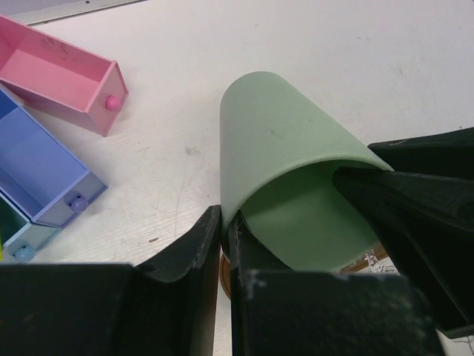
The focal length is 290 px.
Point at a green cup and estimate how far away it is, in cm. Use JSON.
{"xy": [284, 147], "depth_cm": 12.1}
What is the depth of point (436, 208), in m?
0.093
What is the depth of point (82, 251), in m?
0.358
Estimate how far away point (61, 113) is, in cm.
36.2
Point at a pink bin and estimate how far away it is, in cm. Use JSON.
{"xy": [63, 81], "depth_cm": 40.0}
